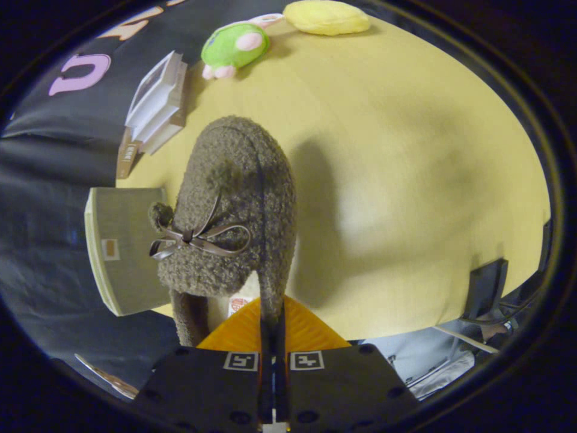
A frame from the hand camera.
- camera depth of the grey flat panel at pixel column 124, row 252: 250 millimetres
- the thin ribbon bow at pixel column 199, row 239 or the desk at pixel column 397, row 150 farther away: the desk
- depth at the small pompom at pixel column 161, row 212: 110 millimetres
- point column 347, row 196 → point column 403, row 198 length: 64 millimetres
